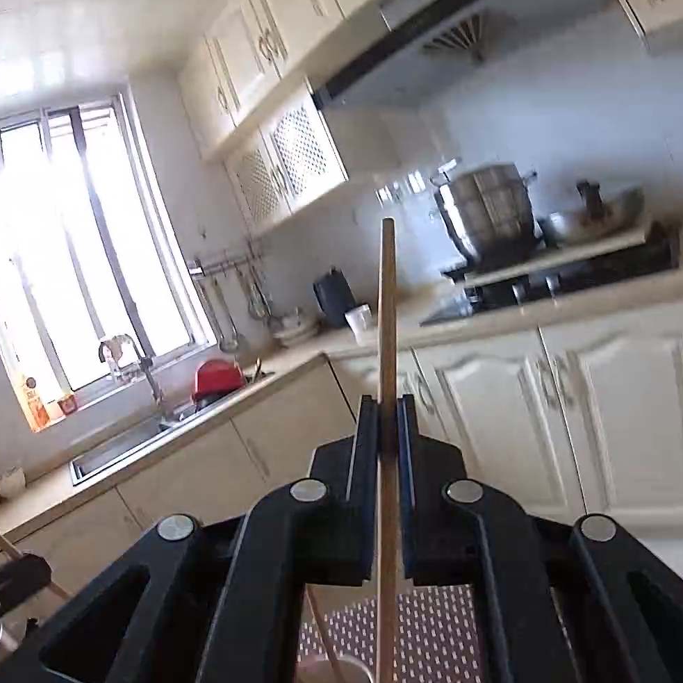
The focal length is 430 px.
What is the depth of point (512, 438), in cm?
114.4
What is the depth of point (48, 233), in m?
1.433
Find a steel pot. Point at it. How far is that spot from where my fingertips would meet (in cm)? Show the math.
Where the fingertips would meet: pixel (390, 418), depth ~ 12.9 cm
Steel pot: pixel (486, 211), depth ~ 120.5 cm
Forward = object depth - fingertip depth = 120.5 - 12.9 = 107.6 cm
Right of the fingertips ~ 28.7 cm
Down from the fingertips ~ -29.2 cm
Distance = sqrt(forward**2 + right**2 + down**2) = sqrt(107.6**2 + 28.7**2 + (-29.2)**2) = 115.1 cm
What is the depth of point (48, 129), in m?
1.436
